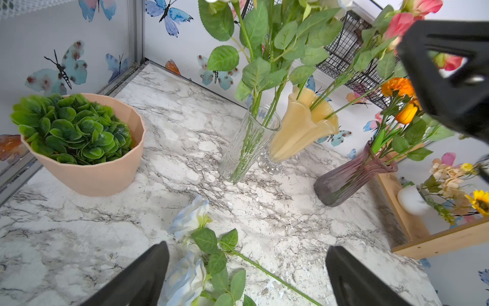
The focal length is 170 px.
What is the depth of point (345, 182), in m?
0.491
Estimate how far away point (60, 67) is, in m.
0.368
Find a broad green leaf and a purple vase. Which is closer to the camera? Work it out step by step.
Broad green leaf: at (225, 56), depth ≈ 25.6 cm
Purple vase: at (335, 186), depth ≈ 50.8 cm
Depths: 25.6 < 50.8
Answer: broad green leaf
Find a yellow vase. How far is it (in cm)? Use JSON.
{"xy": [304, 125], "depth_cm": 37.7}
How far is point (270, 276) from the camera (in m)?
0.364
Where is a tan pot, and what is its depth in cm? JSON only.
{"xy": [99, 180], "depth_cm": 25.9}
